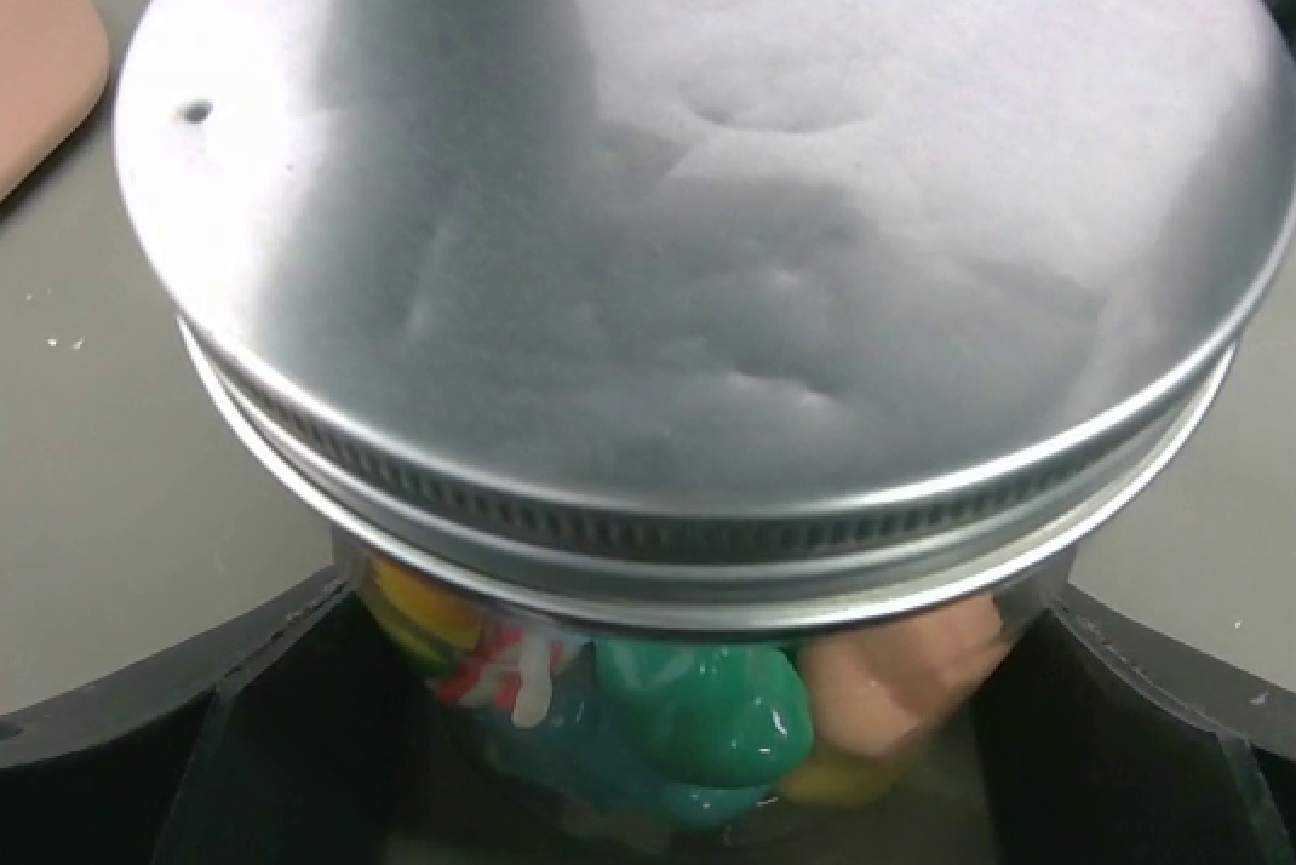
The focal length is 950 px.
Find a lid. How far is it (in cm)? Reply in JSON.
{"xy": [689, 243], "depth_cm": 6.6}
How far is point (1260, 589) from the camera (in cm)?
13.4
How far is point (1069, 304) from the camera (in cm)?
6.4
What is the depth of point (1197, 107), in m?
0.07
